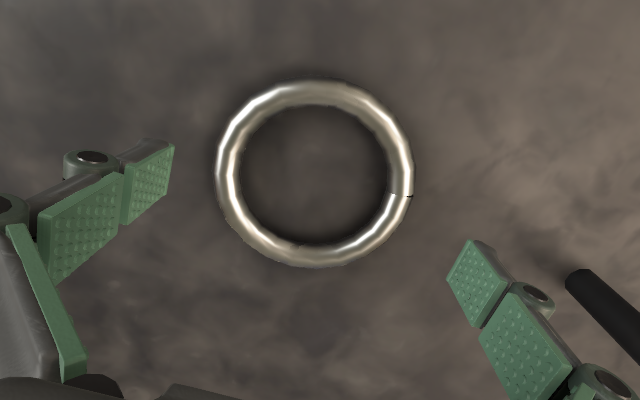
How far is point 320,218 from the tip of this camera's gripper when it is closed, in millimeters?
58

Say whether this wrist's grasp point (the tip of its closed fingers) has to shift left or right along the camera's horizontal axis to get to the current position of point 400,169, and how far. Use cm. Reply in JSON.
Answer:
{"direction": "right", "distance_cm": 4.4}

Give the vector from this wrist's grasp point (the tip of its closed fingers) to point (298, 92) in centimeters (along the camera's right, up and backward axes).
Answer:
(-1.0, 6.1, -1.3)

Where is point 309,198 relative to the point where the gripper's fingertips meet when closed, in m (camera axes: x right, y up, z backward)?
(-0.006, 0.008, -0.053)

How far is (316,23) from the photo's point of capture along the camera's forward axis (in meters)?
0.185

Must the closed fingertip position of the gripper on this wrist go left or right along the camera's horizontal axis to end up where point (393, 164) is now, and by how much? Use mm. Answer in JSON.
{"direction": "right", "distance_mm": 40}

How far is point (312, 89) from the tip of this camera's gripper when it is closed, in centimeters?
6.4

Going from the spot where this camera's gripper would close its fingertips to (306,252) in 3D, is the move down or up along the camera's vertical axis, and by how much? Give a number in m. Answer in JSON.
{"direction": "down", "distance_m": 0.024}

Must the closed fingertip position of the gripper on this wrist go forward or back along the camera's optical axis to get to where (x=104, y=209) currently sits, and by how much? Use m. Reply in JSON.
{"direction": "back", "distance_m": 0.056}

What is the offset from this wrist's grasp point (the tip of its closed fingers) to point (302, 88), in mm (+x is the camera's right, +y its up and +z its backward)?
(-8, 63, -13)

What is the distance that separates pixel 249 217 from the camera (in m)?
0.215

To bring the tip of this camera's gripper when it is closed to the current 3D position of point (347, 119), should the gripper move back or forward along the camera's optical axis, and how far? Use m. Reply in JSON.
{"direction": "forward", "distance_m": 0.033}

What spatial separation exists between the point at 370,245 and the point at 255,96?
0.345 feet

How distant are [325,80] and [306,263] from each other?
0.106 m

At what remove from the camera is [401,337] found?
0.263 metres

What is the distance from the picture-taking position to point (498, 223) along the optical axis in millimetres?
226

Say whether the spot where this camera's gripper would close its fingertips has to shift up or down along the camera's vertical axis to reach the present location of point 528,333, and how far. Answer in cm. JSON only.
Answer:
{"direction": "down", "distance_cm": 3.6}

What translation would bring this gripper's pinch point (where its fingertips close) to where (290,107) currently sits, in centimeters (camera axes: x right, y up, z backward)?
(-1.5, 5.5, -2.0)

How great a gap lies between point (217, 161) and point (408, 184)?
0.344ft

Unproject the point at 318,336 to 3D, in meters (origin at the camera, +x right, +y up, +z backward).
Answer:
(-0.001, -0.098, -0.265)
